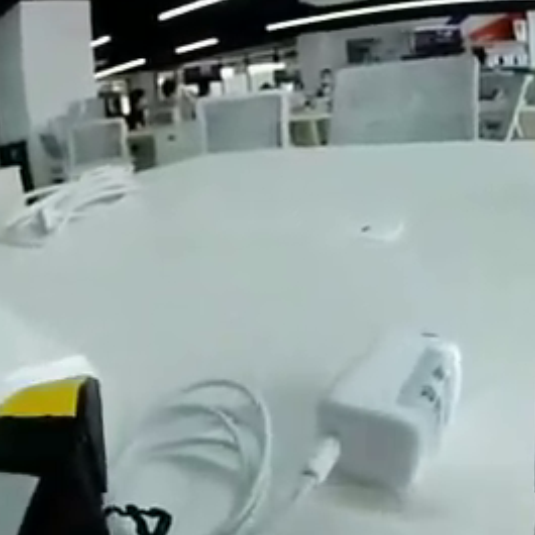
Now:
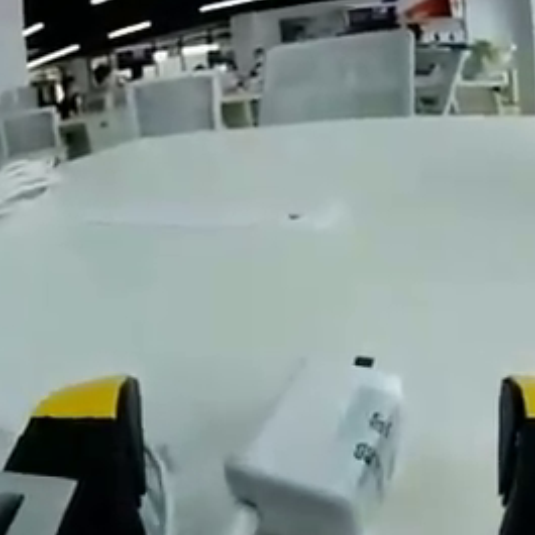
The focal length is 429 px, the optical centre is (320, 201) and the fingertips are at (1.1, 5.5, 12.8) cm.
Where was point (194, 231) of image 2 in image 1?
[272, 239]
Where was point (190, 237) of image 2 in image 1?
[269, 244]
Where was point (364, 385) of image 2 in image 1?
[430, 347]
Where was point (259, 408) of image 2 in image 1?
[336, 377]
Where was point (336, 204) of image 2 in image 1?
[402, 219]
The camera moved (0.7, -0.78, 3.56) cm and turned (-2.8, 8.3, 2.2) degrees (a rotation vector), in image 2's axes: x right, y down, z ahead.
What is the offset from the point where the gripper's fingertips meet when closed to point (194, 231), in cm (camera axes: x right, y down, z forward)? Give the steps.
Match in image 1: (272, 239)
Lens distortion: too large to triangulate
Depth ≈ 35.4 cm
Right of the camera ≈ -10.7 cm
Down from the camera ≈ 2.5 cm
From the fingertips = (right, down, depth) - fingertips = (-10.7, 2.5, 35.4) - (1.1, 5.5, 12.8) = (-11.8, -3.0, 22.6) cm
Between the fingers? no
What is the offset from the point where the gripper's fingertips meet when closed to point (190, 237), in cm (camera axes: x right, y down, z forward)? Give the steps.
Match in image 1: (269, 244)
Lens distortion: too large to triangulate
Depth ≈ 33.9 cm
Right of the camera ≈ -10.6 cm
Down from the camera ≈ 2.9 cm
From the fingertips = (right, down, depth) - fingertips = (-10.6, 2.9, 33.9) - (1.1, 5.5, 12.8) = (-11.7, -2.6, 21.1) cm
Between the fingers? no
